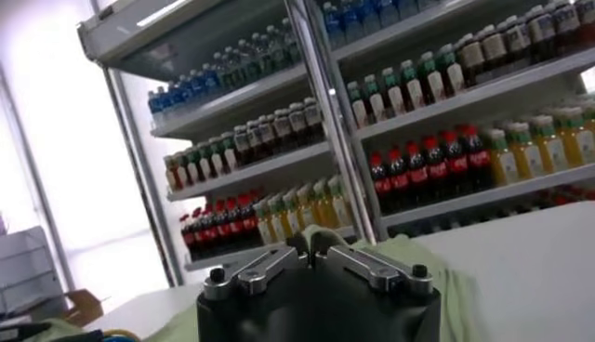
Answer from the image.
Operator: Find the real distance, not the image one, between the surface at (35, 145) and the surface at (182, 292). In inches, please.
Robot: 112.5 in
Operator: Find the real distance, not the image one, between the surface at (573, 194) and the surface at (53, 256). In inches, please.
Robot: 146.1 in
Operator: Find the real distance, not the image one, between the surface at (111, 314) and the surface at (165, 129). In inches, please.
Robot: 37.5 in
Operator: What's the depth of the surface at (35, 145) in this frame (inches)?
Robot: 107.6 in
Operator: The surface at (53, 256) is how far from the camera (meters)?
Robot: 2.784 m
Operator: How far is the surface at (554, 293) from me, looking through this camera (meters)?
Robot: 0.360 m
